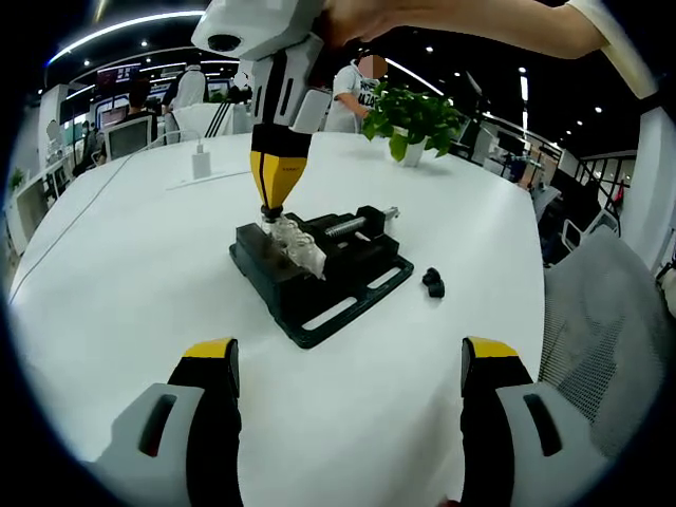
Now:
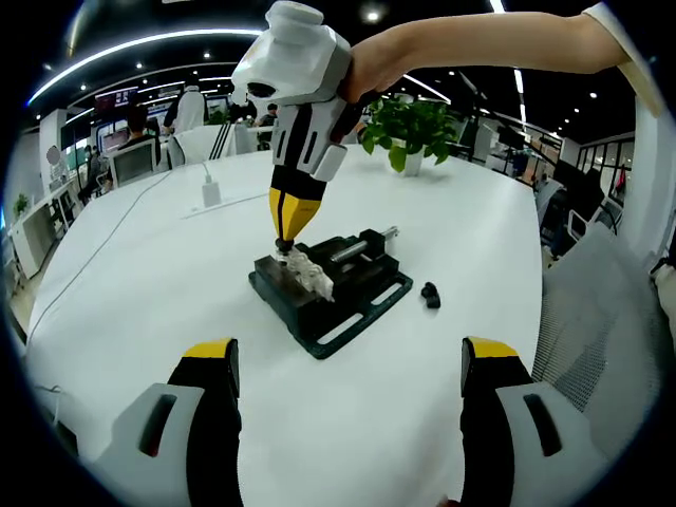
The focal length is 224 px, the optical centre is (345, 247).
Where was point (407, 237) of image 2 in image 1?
[406, 222]
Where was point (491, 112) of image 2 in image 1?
[493, 117]
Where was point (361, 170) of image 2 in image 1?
[361, 157]
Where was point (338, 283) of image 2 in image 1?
[331, 256]
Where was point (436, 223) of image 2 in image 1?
[437, 212]
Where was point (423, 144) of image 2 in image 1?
[425, 135]
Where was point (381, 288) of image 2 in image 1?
[379, 271]
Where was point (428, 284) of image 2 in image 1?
[430, 270]
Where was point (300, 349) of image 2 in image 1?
[281, 333]
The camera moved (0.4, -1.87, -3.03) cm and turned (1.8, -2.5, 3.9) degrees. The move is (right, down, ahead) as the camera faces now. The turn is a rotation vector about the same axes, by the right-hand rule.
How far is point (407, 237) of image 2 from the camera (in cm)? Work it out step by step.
Same point in image 1: (406, 222)
Lens distortion: small
Without the rotation = (406, 222) rotated by (-1.8, 2.5, -3.9) degrees = (415, 224)
Shift in y = 224 − 237 = -13 px
Pixels from centre = 224 − 247 = -23 px
Depth = (focal length × move down − pixels from centre × move ahead) ÷ shift = (224 × (-1.87) − (-23) × (-3.03)) ÷ (-13) = (-418.88 − 69.69) ÷ (-13) = -488.57 ÷ (-13) = 37.6 cm
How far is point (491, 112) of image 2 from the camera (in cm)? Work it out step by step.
Same point in image 1: (493, 117)
Lens distortion: too large to triangulate
Estimated depth ≈ 418.3 cm
